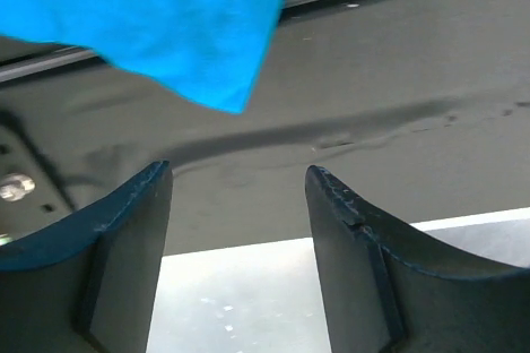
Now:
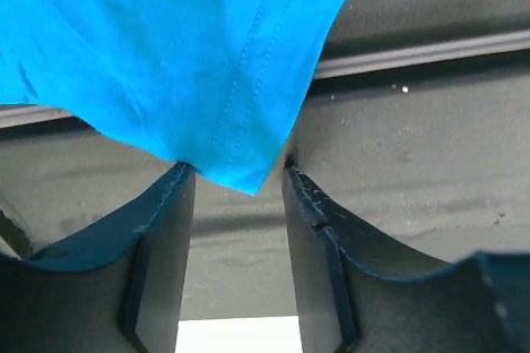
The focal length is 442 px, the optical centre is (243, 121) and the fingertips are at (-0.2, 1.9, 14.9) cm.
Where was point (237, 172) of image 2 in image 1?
[224, 93]
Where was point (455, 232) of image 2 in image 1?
[416, 138]
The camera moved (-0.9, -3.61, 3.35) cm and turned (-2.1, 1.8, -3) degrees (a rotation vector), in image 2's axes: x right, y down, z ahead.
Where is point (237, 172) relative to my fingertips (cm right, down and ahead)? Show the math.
Same point in image 1: (224, 93)
Lens distortion: small
With the camera's turn undone = (224, 93) rotated by (2.1, -1.8, 3) degrees = (212, 75)
Parallax in y = 75 - 172 = -97 px
Pixels from centre = 75 - 121 = -46 px
Depth = (focal length * move down - pixels from centre * move ahead) / parallax = (442 * (-3.61) - (-46) * 3.35) / (-97) = (-1595.62 - (-154.1)) / (-97) = -1441.52 / (-97) = 14.9 cm
Right of the camera = (x - centre x) * depth / focal length = (237 - 243) * 14.9 / 442 = -0.2 cm
Down from the camera = (y - centre y) * depth / focal length = (172 - 121) * 14.9 / 442 = 1.7 cm
Offset = (right, down, depth) - fingertips = (-0.2, 1.7, 14.9) - (-0.2, 1.9, 14.9) = (0.0, -0.2, 0.0) cm
Between the fingers? yes
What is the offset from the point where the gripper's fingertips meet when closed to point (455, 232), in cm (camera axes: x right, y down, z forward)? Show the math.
Same point in image 1: (416, 138)
Lens distortion: small
With the camera's turn undone = (416, 138) rotated by (2.1, -1.8, 3) degrees = (399, 130)
Parallax in y = 130 - 232 = -102 px
Pixels from centre = 130 - 121 = 9 px
Depth = (focal length * move down - pixels from centre * move ahead) / parallax = (442 * (-3.61) - 9 * 3.35) / (-102) = (-1595.62 - 30.15) / (-102) = -1625.77 / (-102) = 15.9 cm
Right of the camera = (x - centre x) * depth / focal length = (455 - 243) * 15.9 / 442 = 7.6 cm
Down from the camera = (y - centre y) * depth / focal length = (232 - 121) * 15.9 / 442 = 4.0 cm
Offset = (right, down, depth) - fingertips = (7.6, 4.0, 15.9) - (-0.2, 1.9, 14.9) = (7.8, 2.1, 1.0) cm
Between the fingers? no
